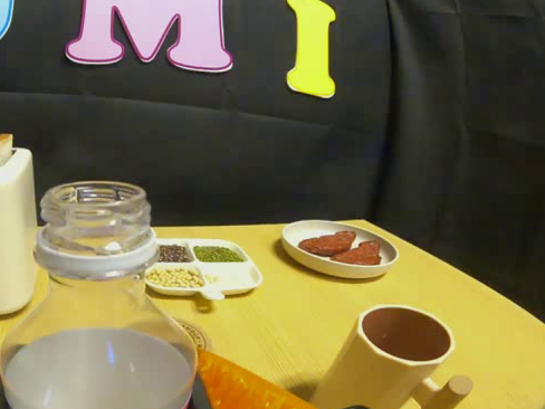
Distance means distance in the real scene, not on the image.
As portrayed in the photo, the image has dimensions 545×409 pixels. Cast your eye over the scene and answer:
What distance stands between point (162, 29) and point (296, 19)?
14.54 inches

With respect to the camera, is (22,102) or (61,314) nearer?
(61,314)

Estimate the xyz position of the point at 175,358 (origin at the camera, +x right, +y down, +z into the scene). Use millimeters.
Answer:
(-24, 52, 97)

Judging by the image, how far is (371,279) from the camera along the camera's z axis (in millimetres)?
537

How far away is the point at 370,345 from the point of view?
204 mm

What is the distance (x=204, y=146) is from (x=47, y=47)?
38.1 centimetres

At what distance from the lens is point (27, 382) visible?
0.240ft

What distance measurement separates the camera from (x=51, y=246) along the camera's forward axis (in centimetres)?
7.8

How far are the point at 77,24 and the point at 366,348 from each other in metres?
0.693

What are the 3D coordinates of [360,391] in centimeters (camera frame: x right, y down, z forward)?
(7.2, 13.0, 20.4)

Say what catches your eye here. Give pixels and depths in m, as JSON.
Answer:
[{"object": "uncapped bottle", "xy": [97, 363], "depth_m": 0.082}]

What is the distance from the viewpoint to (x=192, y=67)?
26.52 inches

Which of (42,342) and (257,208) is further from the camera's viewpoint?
(257,208)

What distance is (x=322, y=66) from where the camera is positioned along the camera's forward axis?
0.888m

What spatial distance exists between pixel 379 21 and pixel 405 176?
1.787 feet

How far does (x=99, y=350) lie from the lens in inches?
3.29

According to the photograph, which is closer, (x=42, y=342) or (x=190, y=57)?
(x=42, y=342)

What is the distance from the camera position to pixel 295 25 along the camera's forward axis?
815mm
